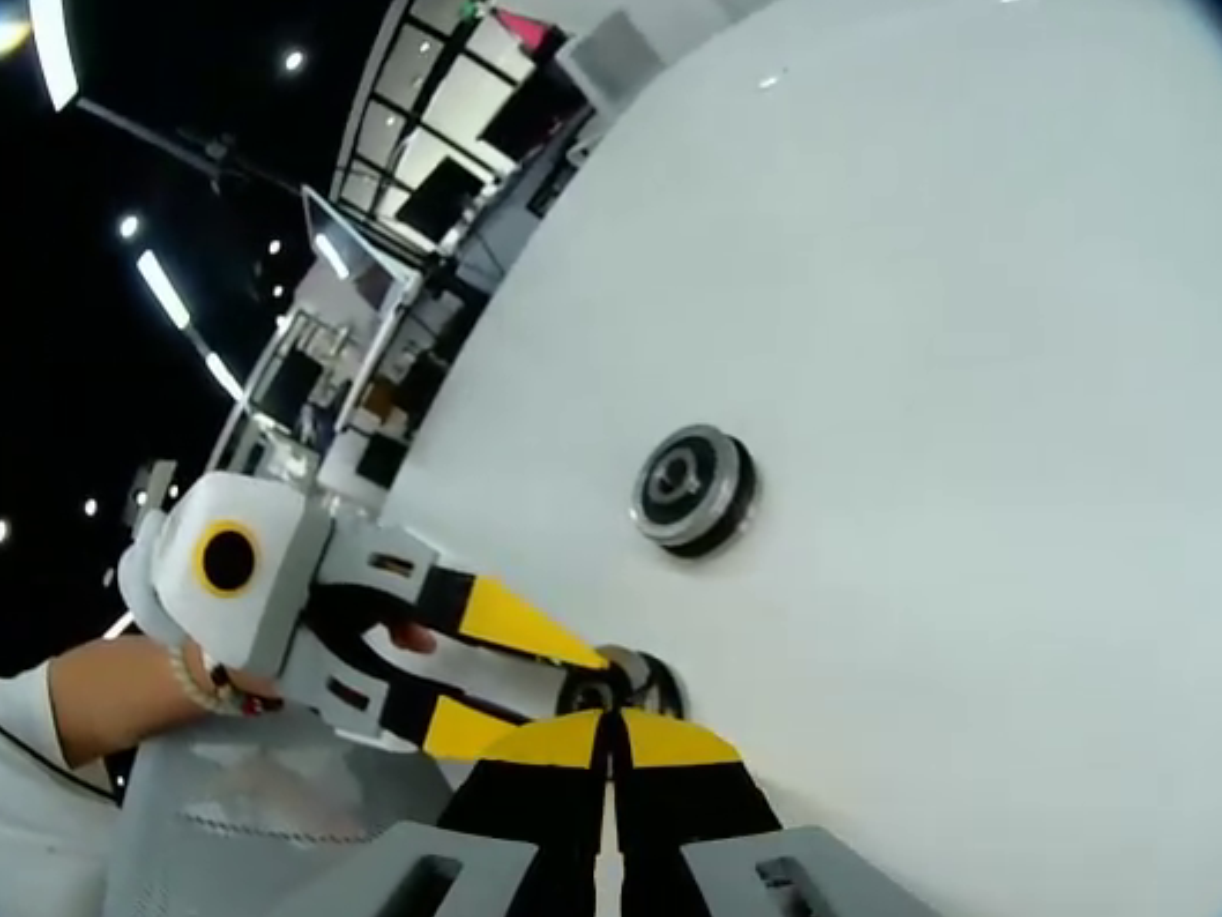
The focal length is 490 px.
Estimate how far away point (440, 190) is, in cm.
233.2
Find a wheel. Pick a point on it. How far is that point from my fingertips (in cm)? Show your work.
Where the fingertips would meet: pixel (623, 696), depth ≈ 12.5 cm
Wheel: pixel (694, 488), depth ≈ 14.6 cm
Forward = object depth - fingertip depth = 14.6 - 12.5 = 2.1 cm
Right of the fingertips ≈ 2.2 cm
Down from the fingertips ≈ -5.7 cm
Straight-line distance = √(forward² + right² + down²) = √(2.1² + 2.2² + (-5.7)²) = 6.5 cm
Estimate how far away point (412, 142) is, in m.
3.272
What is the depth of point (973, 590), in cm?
8.6
